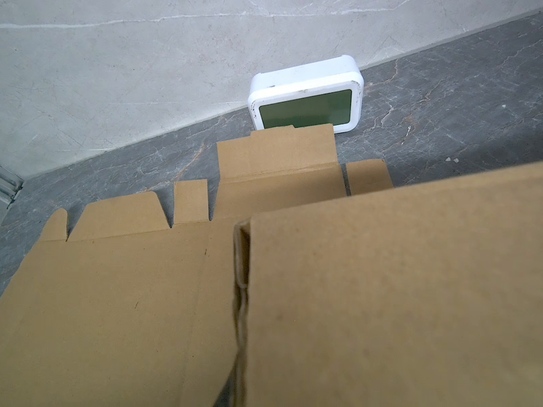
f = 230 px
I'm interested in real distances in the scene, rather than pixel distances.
1. How much distance lies between point (372, 55) and point (64, 337), point to point?
56.0 cm
2. When you look at this picture and think about how far things are from the camera, which would you say is nearer, point (372, 55) or point (109, 335)?
Point (109, 335)
3. Point (298, 80) — depth?
25.5 cm
4. Where along the depth axis is point (491, 77), counting from the camera?
29.8 cm
5. Could you estimate how far point (239, 15) is from the camera?
31.9 cm
